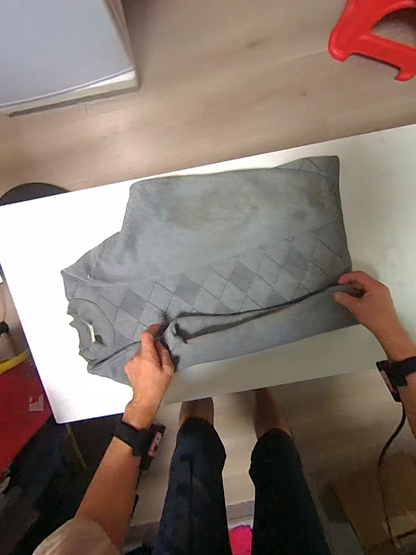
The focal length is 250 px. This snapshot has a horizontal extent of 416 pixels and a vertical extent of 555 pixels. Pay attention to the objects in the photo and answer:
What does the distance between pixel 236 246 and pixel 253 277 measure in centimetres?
7.5

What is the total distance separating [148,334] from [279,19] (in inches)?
41.27

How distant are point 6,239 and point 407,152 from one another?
811mm

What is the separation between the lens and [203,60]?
32.54 inches

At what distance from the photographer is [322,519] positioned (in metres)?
0.640

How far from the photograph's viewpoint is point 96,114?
2.690ft

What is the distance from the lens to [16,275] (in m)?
0.520

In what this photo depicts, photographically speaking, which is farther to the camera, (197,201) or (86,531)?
(197,201)

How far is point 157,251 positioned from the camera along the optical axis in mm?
494

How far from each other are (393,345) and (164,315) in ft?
1.373

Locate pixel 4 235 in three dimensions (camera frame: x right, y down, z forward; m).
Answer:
(-0.409, -0.085, 0.502)

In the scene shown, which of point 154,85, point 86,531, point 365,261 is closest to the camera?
point 86,531

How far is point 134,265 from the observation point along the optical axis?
498mm

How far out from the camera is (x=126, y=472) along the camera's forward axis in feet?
1.221

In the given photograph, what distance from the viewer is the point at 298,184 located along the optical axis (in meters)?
0.454

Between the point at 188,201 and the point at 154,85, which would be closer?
the point at 188,201

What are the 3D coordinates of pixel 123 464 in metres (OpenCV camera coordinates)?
(-0.127, 0.283, 0.376)

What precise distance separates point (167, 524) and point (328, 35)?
4.468ft

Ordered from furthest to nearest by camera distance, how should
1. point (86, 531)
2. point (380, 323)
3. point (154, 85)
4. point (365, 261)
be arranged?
point (154, 85) → point (365, 261) → point (380, 323) → point (86, 531)

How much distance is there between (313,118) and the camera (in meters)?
0.887

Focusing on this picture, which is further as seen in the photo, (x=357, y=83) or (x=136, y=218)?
(x=357, y=83)

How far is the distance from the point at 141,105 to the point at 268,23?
1.588 ft

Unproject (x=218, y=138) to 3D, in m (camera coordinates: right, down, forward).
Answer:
(0.040, -0.523, 0.938)
